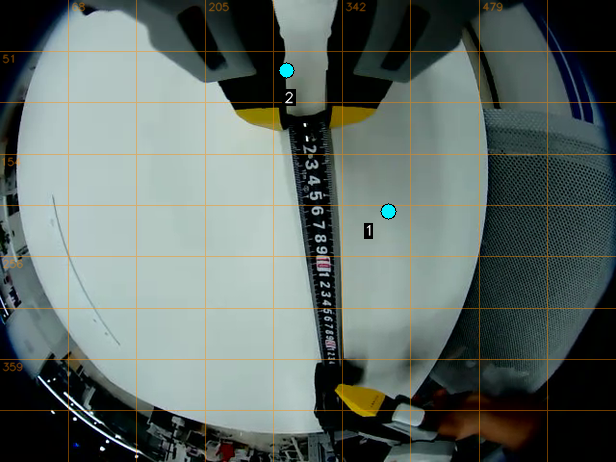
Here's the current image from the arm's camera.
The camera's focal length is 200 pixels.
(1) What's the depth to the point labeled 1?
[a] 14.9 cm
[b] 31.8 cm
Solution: [a]
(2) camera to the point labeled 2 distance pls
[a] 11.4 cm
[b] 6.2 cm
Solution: [a]
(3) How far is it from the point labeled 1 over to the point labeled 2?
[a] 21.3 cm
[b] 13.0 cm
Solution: [b]
